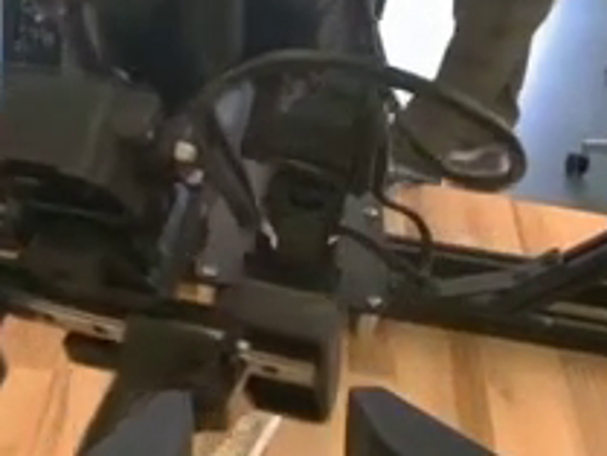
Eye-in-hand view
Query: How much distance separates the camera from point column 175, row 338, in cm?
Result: 28.9
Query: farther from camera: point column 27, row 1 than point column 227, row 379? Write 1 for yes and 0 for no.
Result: 1
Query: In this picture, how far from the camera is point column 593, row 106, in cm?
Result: 297.2
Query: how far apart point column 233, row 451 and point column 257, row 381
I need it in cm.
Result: 19.3
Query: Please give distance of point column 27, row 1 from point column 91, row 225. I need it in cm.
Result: 225.4
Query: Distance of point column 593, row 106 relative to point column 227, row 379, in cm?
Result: 284.4
